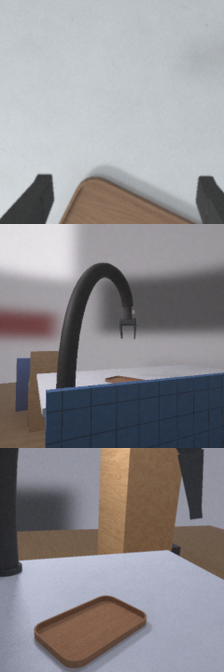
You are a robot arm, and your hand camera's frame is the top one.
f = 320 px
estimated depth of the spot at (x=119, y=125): 0.404 m
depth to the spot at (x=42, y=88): 0.407 m
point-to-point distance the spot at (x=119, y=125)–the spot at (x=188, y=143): 0.089 m
